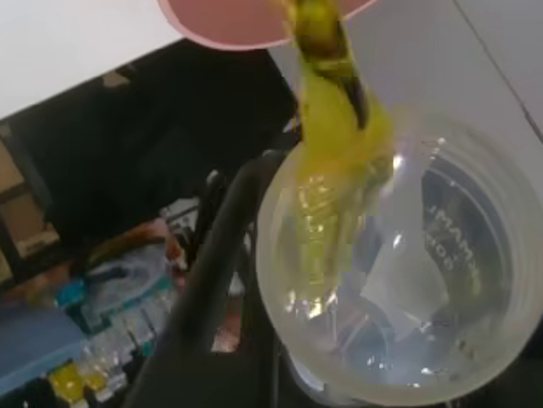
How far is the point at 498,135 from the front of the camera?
15.81 inches

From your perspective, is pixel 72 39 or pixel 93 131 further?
pixel 93 131

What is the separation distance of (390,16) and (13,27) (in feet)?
0.928

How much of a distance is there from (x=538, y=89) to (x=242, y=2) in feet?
0.714

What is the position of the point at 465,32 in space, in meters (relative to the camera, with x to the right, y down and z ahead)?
(0.137, -0.120, 0.388)

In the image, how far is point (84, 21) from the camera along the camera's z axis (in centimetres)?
29.4

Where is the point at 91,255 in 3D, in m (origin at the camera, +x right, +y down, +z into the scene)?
(-0.291, 0.083, 0.937)

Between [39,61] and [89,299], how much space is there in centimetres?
69.3

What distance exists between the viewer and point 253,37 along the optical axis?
0.780ft

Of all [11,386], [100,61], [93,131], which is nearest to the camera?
[100,61]

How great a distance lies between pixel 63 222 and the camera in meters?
1.011

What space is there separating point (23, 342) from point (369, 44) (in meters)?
0.732

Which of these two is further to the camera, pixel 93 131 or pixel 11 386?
pixel 93 131

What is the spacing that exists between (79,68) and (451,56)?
10.08 inches

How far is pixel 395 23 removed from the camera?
44.2 cm

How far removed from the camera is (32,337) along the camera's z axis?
91.4 cm

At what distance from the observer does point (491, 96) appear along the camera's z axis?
39.2 cm

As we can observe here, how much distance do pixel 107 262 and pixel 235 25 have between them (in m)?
0.762

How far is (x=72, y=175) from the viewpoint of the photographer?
1007mm

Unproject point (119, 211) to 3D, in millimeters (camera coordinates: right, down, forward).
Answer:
(-264, 14, 1005)

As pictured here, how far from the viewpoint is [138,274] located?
0.938 meters

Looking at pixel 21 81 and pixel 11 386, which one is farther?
pixel 11 386

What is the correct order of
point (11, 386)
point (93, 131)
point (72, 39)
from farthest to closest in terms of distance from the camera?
point (93, 131)
point (11, 386)
point (72, 39)
